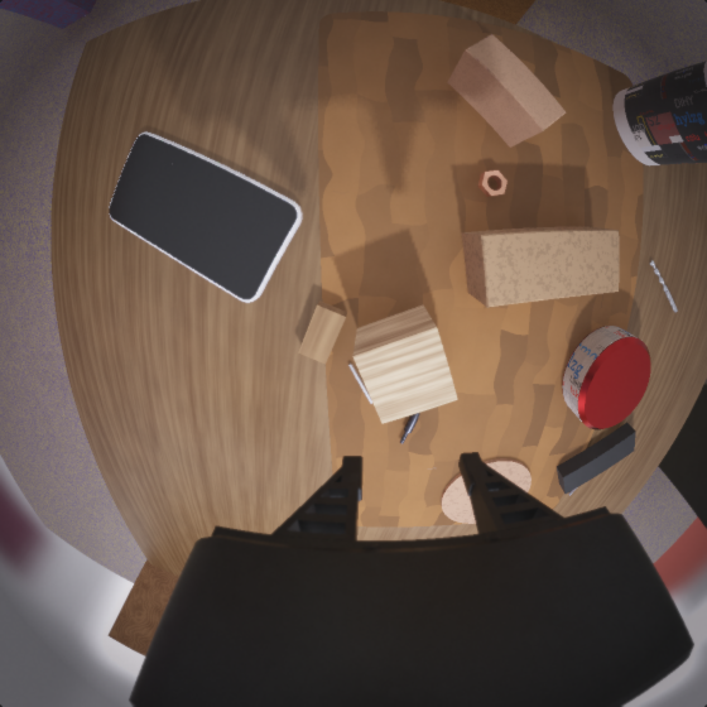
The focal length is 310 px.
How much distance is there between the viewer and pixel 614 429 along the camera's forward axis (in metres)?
0.238

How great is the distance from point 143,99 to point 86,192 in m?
0.097

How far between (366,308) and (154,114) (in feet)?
0.761

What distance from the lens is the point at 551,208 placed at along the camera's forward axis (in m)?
0.169

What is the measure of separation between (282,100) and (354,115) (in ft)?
0.166

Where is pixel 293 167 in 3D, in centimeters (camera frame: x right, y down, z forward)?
(-3.9, -12.1, 17.4)

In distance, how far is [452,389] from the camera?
0.174 meters

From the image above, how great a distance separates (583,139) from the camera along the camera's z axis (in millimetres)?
143

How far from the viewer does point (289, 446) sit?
26.1cm

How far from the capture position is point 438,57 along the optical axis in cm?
13.4

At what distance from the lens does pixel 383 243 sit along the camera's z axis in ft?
0.624

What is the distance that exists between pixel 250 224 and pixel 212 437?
0.195 meters

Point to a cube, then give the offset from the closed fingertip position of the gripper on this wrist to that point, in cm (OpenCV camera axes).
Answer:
(403,364), offset (0.3, -3.9, 4.7)

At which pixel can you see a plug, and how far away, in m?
(409, 426), 0.236 m

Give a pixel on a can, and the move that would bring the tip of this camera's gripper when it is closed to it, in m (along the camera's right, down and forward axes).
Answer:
(606,376), offset (0.166, -0.028, 0.055)

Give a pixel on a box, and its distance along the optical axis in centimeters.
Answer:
(540, 263), 14.9 centimeters

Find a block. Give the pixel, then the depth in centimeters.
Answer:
(322,332), 20.5 centimeters

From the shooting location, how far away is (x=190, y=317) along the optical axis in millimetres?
219

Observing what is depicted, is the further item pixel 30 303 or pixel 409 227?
pixel 30 303

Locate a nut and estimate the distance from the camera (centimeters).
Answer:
(499, 181), 16.3 centimeters

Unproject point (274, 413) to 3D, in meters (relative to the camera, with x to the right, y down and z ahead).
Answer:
(-0.065, 0.050, 0.248)

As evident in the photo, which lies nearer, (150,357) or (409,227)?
(409,227)

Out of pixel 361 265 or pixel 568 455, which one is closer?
pixel 361 265
